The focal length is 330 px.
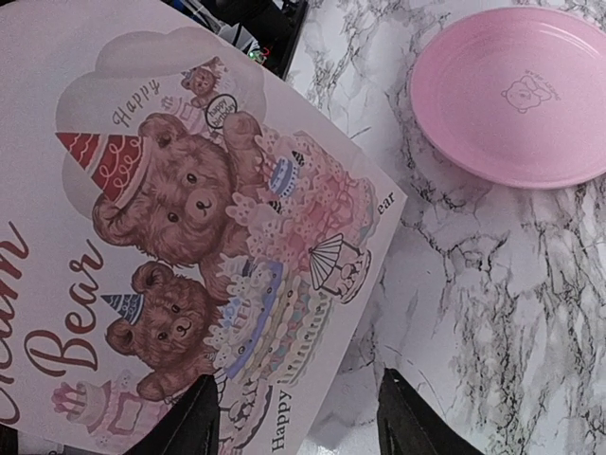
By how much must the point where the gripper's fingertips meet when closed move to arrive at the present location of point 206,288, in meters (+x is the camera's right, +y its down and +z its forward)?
(-0.038, -0.026, 0.037)

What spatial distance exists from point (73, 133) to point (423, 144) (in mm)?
248

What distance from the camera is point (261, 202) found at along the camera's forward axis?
0.474ft

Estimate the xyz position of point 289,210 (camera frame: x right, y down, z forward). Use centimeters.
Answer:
(-0.3, -0.7, 15.4)

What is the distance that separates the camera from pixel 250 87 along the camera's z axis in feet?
0.452

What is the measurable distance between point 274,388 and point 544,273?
17.8cm

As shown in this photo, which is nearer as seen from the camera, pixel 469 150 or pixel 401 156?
pixel 469 150

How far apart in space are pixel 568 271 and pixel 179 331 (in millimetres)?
223

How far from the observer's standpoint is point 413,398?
0.074m

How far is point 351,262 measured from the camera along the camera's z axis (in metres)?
0.184

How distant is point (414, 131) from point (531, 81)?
117 millimetres

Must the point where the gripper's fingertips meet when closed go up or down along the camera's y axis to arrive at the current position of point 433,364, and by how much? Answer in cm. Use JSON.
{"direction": "down", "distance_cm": 3.9}

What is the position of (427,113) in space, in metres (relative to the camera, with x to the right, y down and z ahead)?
(0.109, -0.092, 0.244)

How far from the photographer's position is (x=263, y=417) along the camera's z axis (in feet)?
0.494

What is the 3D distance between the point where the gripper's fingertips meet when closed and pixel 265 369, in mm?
62

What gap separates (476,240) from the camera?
0.201 m

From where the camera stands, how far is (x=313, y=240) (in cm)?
16.5

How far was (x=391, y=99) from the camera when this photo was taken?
0.964ft

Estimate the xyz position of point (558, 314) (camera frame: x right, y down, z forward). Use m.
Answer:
(0.161, 0.054, 0.150)

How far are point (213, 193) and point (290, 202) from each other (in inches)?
1.55

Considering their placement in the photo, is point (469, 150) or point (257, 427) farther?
point (469, 150)

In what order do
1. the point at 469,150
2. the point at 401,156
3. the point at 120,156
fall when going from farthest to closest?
1. the point at 401,156
2. the point at 469,150
3. the point at 120,156

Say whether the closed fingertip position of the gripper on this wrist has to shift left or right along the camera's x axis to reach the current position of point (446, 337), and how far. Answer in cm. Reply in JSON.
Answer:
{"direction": "right", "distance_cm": 9.7}

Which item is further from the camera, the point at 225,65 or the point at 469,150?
the point at 469,150

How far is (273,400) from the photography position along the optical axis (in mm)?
154

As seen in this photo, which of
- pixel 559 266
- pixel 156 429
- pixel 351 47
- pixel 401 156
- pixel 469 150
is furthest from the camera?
pixel 351 47

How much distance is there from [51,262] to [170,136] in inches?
2.57
